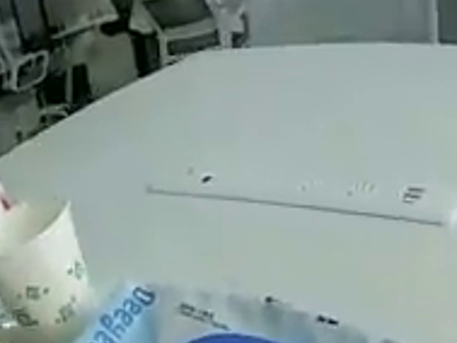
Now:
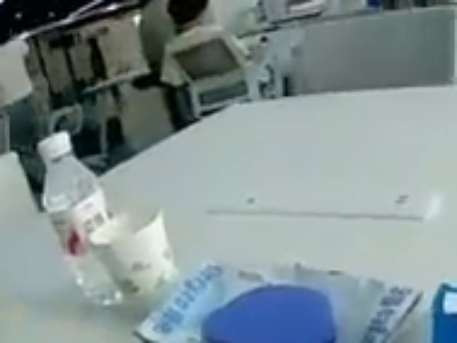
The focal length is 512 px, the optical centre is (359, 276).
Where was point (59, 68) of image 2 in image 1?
[31, 14]
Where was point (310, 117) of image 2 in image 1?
[282, 71]
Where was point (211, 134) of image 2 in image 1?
[165, 87]
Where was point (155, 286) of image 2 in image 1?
[59, 319]
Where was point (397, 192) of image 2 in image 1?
[405, 181]
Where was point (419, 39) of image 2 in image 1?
out of view
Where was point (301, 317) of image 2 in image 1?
out of view
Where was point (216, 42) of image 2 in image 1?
out of view
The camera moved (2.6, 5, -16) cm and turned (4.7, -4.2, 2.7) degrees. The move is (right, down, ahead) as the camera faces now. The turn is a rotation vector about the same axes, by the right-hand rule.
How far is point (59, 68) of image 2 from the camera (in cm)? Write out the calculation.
Match in image 1: (31, 14)
Lens distortion: too large to triangulate
Depth by eye ≈ 465.7 cm
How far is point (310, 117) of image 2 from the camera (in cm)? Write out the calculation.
Match in image 1: (282, 71)
Lens distortion: too large to triangulate
Depth by eye ≈ 102.0 cm
